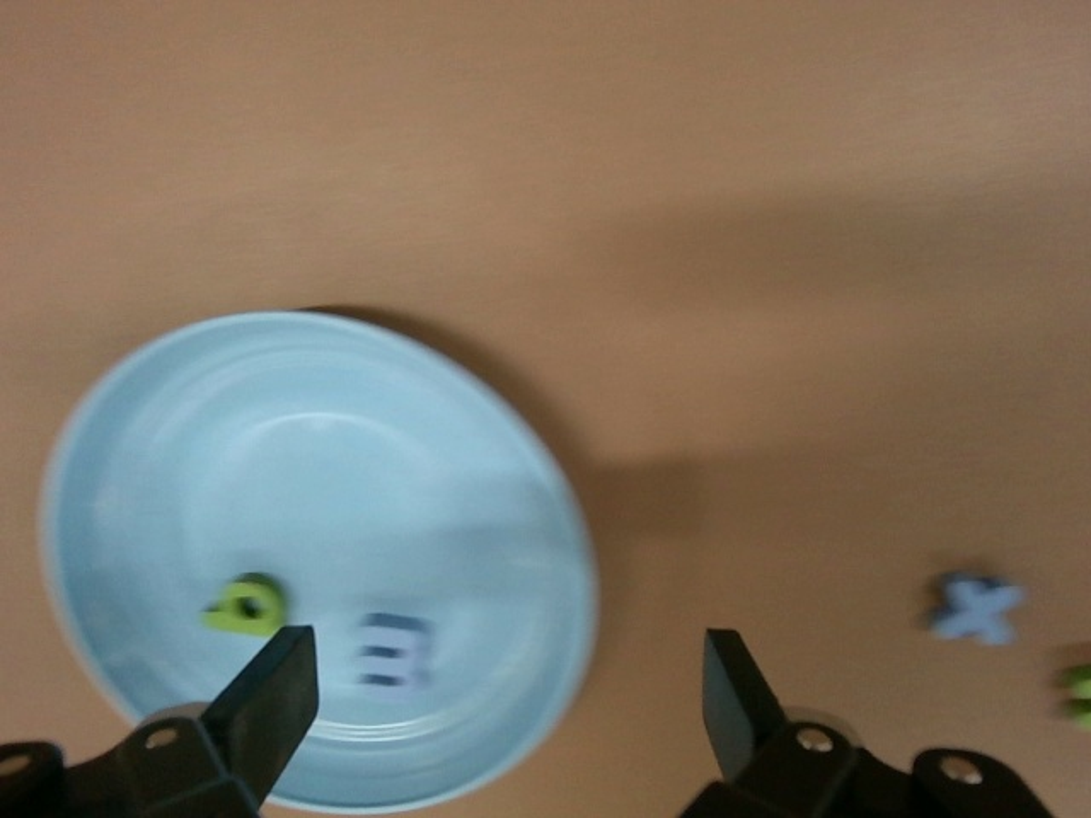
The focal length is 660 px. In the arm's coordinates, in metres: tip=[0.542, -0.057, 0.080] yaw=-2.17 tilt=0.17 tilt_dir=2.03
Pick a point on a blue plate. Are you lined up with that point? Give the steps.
Blue plate: at (304, 450)
Going straight down, the gripper lands at: (539, 541)
Gap right in the picture: about -0.087 m
Gap up in the picture: about 0.032 m
Picture right, in the arm's axes = (cos(yaw), sin(yaw)) = (cos(-2.17), sin(-2.17)) = (-0.564, -0.826)
Picture up, in the arm's axes = (-sin(yaw), cos(yaw)) = (0.826, -0.564)
Move = gap right * picture right + gap up * picture up = -0.087 * (-0.564, -0.826) + 0.032 * (0.826, -0.564) = (0.075, 0.054) m
Target = tip + move = (0.542, -0.057) + (0.075, 0.054) = (0.617, -0.003) m
Length of the move = sqrt(0.075^2 + 0.054^2) = 0.092 m
Lined up (within 0.02 m)? 0.092 >= 0.02, so no
